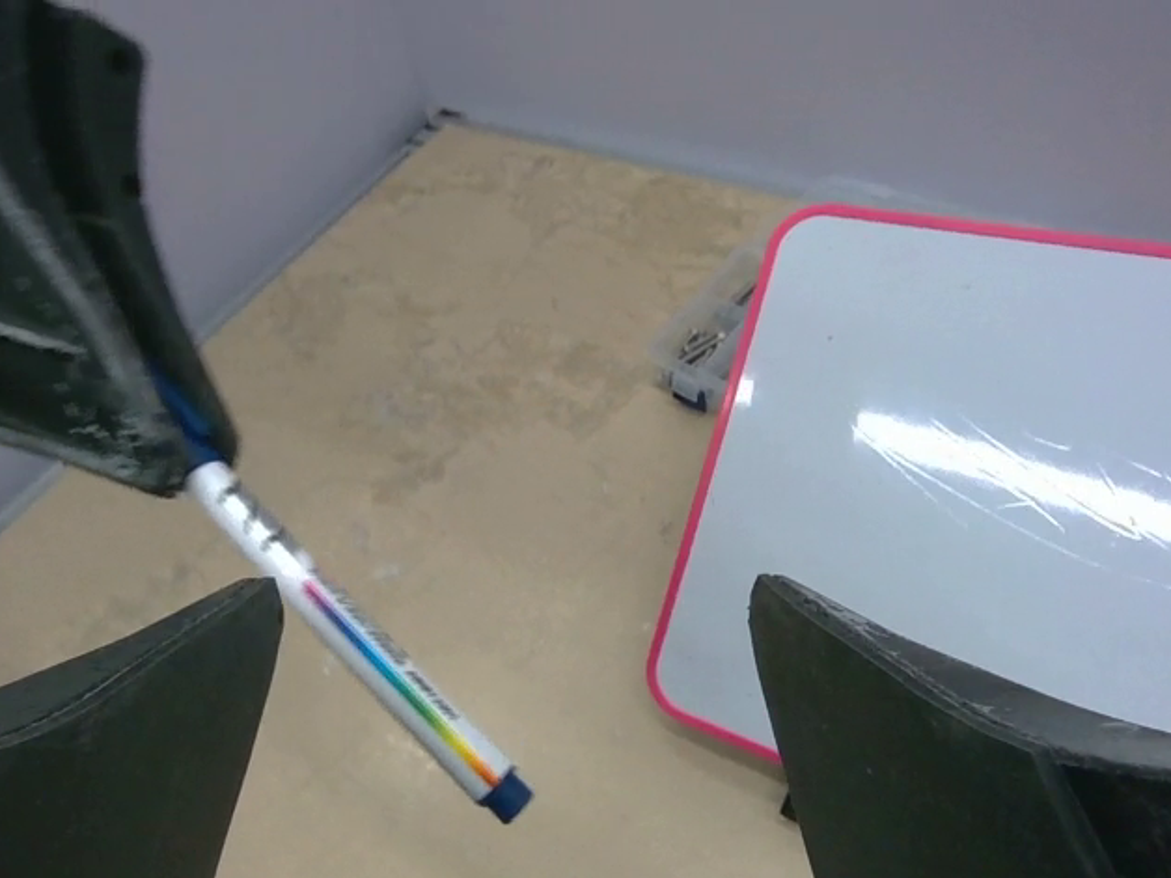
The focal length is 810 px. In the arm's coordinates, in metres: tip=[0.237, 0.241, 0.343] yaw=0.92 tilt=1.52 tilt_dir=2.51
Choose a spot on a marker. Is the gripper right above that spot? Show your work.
Marker: at (480, 768)
Going straight down, the gripper lands: below the picture
Offset right in the picture ≈ -0.015 m
Offset up in the picture ≈ -0.019 m, ignoring height (the point only appears above the landing spot because of the viewpoint)
Picture right, in the arm's axes = (cos(yaw), sin(yaw)) = (cos(0.92), sin(0.92)) = (0.606, 0.796)
Picture up, in the arm's axes = (-sin(yaw), cos(yaw)) = (-0.796, 0.606)
Move = offset right × picture right + offset up × picture up = -0.015 × (0.606, 0.796) + (-0.019) × (-0.796, 0.606) = (0.006, -0.023) m
Goal = tip + move = (0.237, 0.241) + (0.006, -0.023) = (0.243, 0.218) m
Length of the move = √(0.006² + (-0.023)²) = 0.024 m
Lined up (within 0.02 m)? 0.024 ≥ 0.02, so no
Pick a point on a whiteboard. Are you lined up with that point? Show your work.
Whiteboard: at (1002, 455)
Going straight down, the gripper lands: below the picture
Offset right in the picture ≈ 0.176 m
Offset up in the picture ≈ 0.164 m
Picture right, in the arm's axes = (cos(yaw), sin(yaw)) = (cos(0.92), sin(0.92)) = (0.606, 0.796)
Picture up, in the arm's axes = (-sin(yaw), cos(yaw)) = (-0.796, 0.606)
Move = offset right × picture right + offset up × picture up = 0.176 × (0.606, 0.796) + 0.164 × (-0.796, 0.606) = (-0.024, 0.239) m
Goal = tip + move = (0.237, 0.241) + (-0.024, 0.239) = (0.213, 0.480) m
Length of the move = √((-0.024)² + 0.239²) = 0.240 m
Lined up (within 0.02 m)? 0.240 ≥ 0.02, so no
